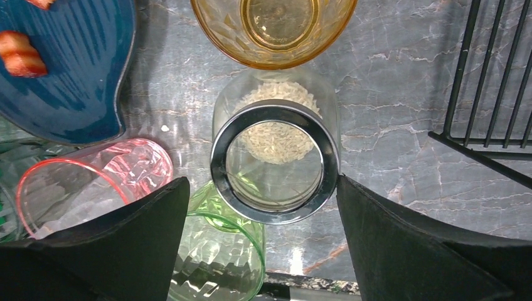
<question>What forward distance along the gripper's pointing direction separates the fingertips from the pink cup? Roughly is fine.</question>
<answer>Approximately 3 cm.</answer>
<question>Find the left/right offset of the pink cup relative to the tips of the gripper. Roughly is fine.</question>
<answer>15 cm left.</answer>
